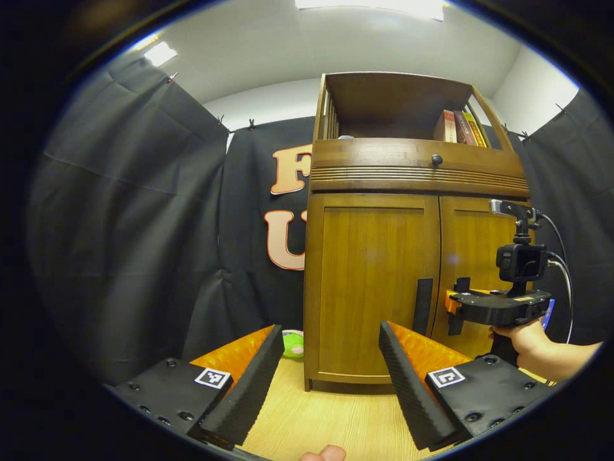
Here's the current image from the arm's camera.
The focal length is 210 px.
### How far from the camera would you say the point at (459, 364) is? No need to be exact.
around 6cm

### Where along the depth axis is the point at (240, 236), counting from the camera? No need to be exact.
around 108cm

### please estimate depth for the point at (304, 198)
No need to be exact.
around 98cm

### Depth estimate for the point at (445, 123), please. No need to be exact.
around 50cm

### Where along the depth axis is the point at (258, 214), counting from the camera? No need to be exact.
around 108cm

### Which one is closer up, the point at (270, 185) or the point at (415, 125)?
the point at (415, 125)

